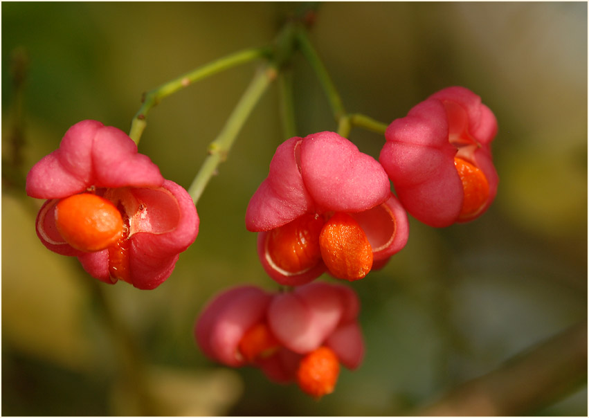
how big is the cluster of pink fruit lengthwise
40 mm

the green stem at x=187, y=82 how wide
1 mm

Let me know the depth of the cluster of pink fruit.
81 mm

